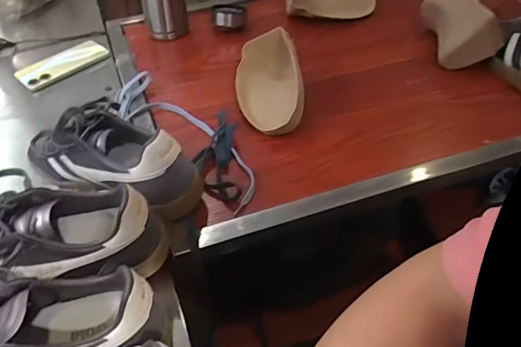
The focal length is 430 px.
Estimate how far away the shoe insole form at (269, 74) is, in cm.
61.2
